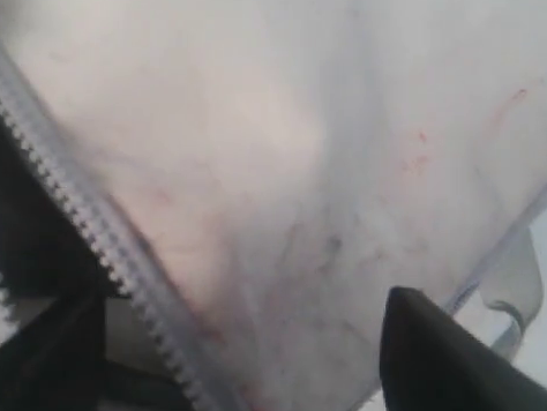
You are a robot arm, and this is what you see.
- what depth is point (381, 60) at
Measure in mm. Roughly is fine.
- 210 mm
- How far into the scene is point (480, 194), counting from the camera? Measure in mm. Roughly is fine.
- 234 mm
- please estimate depth for point (147, 62)
Measure in mm. Roughly is fine.
- 145 mm
- Give me the direct distance from point (252, 143) to point (436, 124). Measure in mm. Roughly is fine.
- 95 mm
- Between point (147, 62) and point (237, 240), what's the distance? Measure in mm. Roughly is fine.
- 53 mm
